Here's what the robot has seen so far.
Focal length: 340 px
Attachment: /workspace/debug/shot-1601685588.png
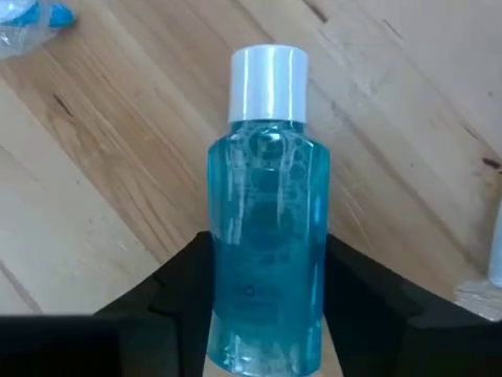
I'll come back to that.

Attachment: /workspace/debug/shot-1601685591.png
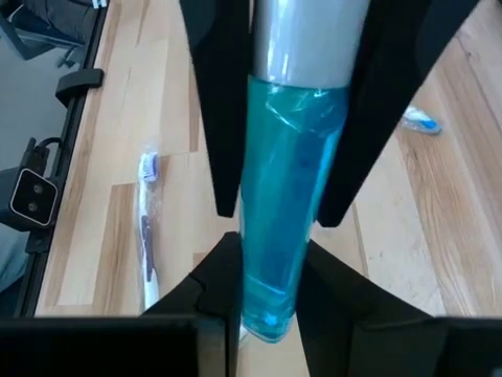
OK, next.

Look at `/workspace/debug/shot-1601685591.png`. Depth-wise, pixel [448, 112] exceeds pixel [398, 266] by 4.8cm.
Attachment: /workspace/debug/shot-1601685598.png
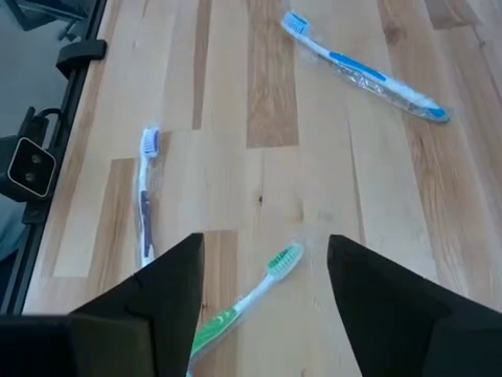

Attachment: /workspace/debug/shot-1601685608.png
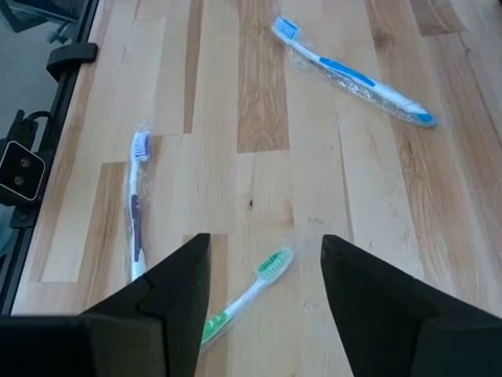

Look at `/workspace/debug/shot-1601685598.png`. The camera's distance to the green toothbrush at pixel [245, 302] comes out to 24.1cm.
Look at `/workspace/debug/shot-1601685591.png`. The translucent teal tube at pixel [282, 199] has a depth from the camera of 7.2cm.
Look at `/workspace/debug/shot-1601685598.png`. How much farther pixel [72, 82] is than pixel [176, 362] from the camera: 29.9cm.
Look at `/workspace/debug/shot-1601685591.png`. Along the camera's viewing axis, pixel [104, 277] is 28.1cm out.
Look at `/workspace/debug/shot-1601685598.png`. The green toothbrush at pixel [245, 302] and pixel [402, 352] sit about 18.4cm from each other.
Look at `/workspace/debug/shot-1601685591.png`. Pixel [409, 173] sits 27.5cm from the camera.
